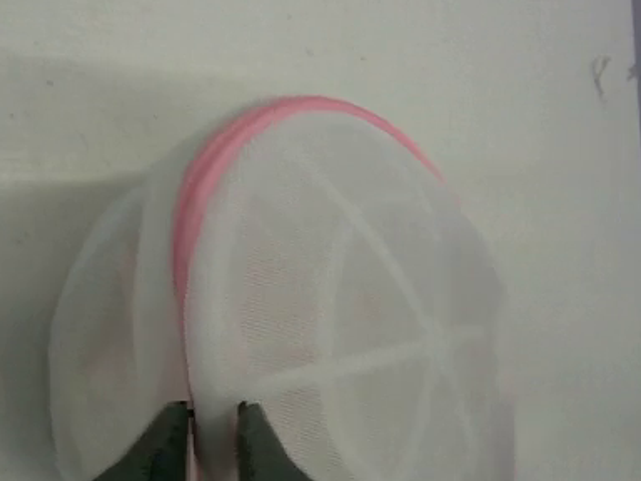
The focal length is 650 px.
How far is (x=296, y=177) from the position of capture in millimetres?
191

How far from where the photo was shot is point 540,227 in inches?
20.66

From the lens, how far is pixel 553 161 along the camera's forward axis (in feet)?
1.795

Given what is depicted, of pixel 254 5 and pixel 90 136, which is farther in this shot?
pixel 254 5

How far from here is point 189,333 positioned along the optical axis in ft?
0.519

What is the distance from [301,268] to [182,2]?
0.555 feet

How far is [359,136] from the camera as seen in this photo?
0.212m

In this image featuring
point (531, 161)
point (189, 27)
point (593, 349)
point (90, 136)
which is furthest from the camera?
point (593, 349)

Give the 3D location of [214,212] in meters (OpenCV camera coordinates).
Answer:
(-0.028, -0.007, 0.170)

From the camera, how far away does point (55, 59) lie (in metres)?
0.251

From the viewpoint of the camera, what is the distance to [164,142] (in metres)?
0.284

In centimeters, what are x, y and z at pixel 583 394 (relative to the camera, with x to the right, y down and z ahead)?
(22.2, 13.1, 56.3)

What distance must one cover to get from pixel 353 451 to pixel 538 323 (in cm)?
36.4

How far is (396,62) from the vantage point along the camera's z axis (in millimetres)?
407

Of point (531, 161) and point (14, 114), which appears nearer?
point (14, 114)

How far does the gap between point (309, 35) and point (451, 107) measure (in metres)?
0.131

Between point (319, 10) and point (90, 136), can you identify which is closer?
point (90, 136)

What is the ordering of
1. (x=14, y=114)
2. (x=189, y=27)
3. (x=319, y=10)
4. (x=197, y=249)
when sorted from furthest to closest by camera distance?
1. (x=319, y=10)
2. (x=189, y=27)
3. (x=14, y=114)
4. (x=197, y=249)

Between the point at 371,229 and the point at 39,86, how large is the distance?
0.141m

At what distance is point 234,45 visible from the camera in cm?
31.8

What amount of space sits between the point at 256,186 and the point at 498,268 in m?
0.329

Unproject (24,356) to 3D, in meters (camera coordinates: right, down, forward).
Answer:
(-0.111, 0.043, 0.231)

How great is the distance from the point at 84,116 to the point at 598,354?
49.7 centimetres
